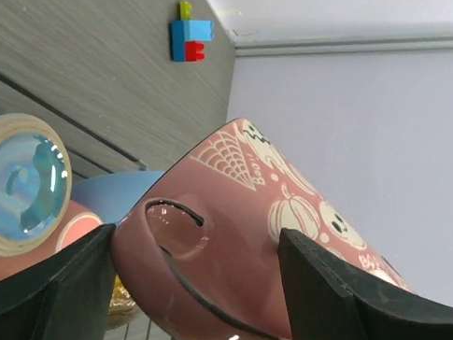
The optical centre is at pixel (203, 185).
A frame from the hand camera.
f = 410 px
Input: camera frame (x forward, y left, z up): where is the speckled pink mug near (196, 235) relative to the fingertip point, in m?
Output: -0.010, -0.001, 0.001
